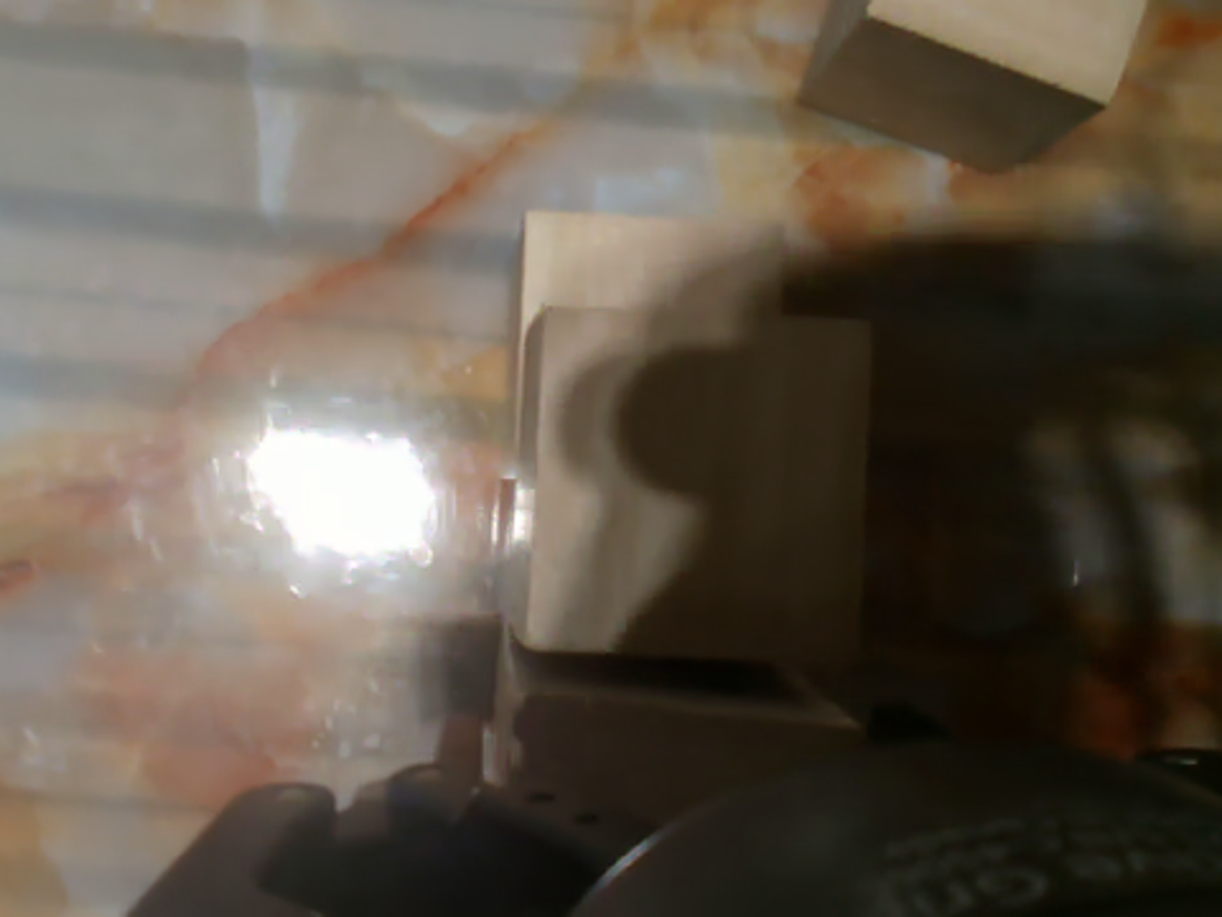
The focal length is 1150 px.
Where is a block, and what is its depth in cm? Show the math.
Position in the image: (976, 77)
Edges: (803, 85), (1116, 85)
Size in pixels = 1116 - 803 = 313 px
Actual size ≈ 7.4 cm
Depth = focal length * actual size / size in pixels = 1150 * 7.4 / 313 = 27.2 cm
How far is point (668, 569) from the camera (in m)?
0.202
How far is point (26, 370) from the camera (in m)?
0.316
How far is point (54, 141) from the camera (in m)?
0.316
